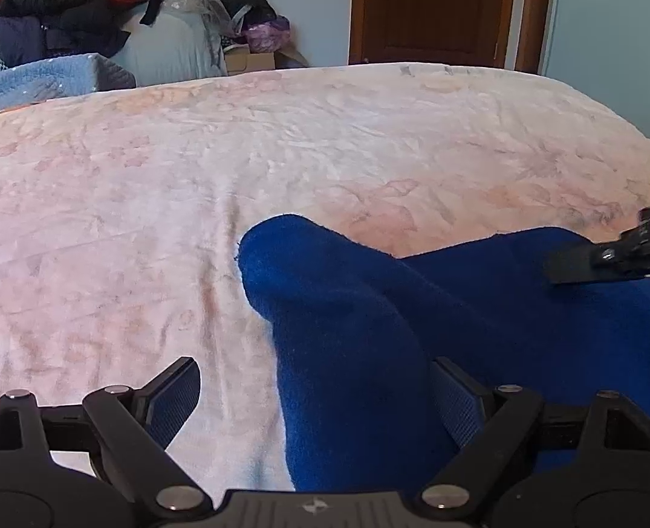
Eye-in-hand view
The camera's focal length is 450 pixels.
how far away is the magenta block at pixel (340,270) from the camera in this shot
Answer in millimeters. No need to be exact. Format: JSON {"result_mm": null}
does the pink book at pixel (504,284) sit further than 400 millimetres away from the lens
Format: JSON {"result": null}
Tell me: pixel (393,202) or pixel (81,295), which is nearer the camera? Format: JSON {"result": "pixel (81,295)"}
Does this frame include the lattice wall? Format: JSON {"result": false}
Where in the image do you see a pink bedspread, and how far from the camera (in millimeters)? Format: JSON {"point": [107, 217], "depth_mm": 317}
